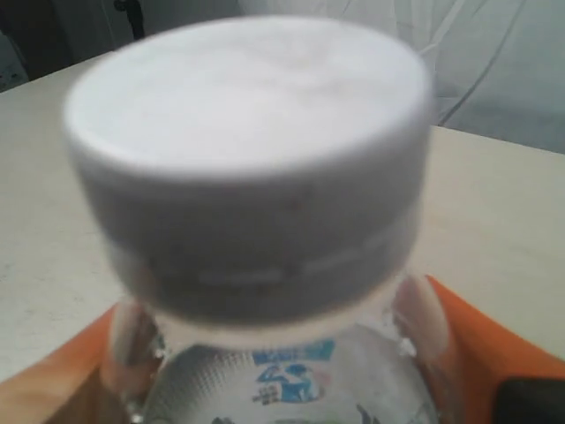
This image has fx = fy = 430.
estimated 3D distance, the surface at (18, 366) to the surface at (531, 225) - 0.406 meters
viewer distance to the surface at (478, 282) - 0.327 meters
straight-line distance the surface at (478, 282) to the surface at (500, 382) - 0.284 meters
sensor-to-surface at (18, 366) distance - 0.296 meters
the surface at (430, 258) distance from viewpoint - 0.349 meters
